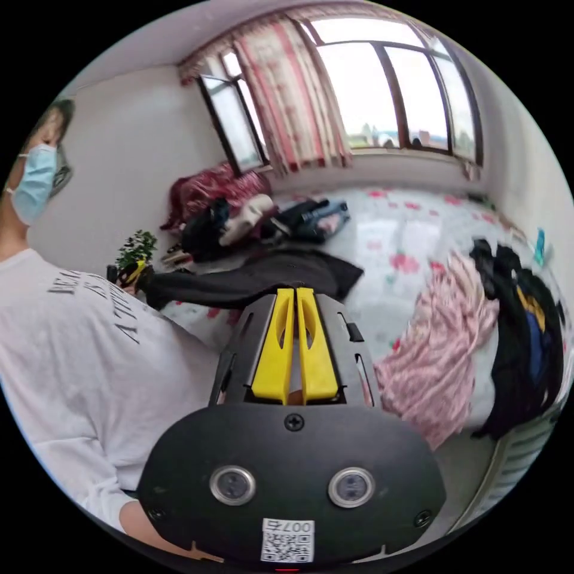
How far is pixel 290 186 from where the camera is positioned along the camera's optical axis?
1.90 meters

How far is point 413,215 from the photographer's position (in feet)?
2.99

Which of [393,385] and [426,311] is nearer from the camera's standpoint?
[393,385]

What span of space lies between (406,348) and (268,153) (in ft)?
7.39

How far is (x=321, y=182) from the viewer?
1.73m

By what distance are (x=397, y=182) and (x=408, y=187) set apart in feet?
0.45

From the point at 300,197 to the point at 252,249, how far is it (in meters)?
1.09

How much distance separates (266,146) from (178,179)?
1.11 meters

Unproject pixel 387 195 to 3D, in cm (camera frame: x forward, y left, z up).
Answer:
(123.3, -93.4, 90.1)

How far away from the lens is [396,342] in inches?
17.18

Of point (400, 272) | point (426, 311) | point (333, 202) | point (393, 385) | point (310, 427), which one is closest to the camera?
point (310, 427)

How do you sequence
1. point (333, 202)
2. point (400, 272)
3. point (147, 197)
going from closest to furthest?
point (400, 272)
point (333, 202)
point (147, 197)

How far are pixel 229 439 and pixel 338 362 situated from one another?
52 mm

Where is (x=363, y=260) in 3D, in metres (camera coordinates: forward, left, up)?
(0.720, -0.356, 0.150)

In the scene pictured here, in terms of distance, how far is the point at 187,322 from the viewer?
29.90 inches

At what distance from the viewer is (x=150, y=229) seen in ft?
4.52

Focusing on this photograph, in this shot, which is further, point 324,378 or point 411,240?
point 411,240

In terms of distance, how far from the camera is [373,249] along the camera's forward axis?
75.8cm

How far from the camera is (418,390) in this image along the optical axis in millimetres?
287

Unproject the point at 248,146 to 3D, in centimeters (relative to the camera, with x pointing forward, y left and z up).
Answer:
(165.5, 49.8, 191.5)

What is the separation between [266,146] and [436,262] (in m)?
2.06

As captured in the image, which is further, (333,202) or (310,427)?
(333,202)

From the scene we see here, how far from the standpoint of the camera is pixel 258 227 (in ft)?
3.11
